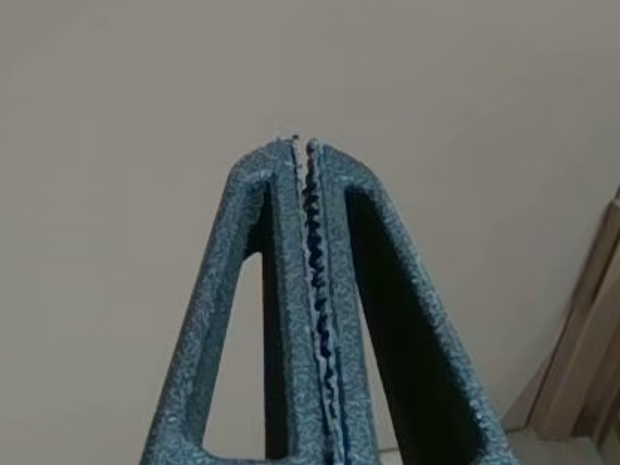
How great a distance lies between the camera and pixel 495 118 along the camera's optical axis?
2.616 feet

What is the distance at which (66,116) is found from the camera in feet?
2.236

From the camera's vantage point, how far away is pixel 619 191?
89.1cm

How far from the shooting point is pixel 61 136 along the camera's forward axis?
2.260 ft

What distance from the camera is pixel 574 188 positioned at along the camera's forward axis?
873 mm

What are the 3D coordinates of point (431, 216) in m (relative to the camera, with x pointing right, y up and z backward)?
(0.102, 0.013, -0.846)

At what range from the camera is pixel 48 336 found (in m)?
0.800

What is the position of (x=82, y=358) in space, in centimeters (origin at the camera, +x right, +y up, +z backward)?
(-19.9, -11.0, -82.4)

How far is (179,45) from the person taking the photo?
0.673m

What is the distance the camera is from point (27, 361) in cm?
80.8

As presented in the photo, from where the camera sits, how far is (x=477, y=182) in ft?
2.748

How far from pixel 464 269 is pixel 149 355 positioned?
29.7 centimetres

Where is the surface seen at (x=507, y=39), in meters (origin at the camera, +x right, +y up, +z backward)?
(0.148, 0.147, -0.752)
